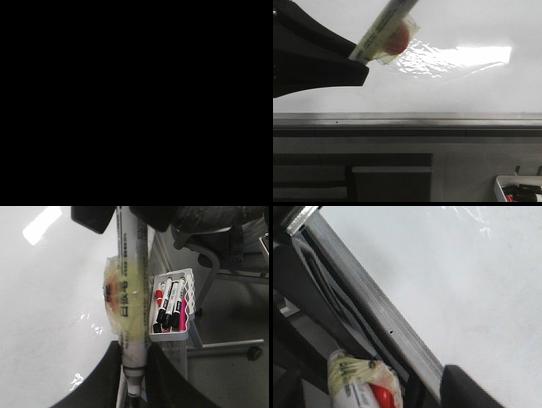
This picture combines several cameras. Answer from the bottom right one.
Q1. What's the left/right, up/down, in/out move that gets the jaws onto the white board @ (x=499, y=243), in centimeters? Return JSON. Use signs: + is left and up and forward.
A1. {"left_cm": -8.7, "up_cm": 0.7, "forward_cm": 16.1}

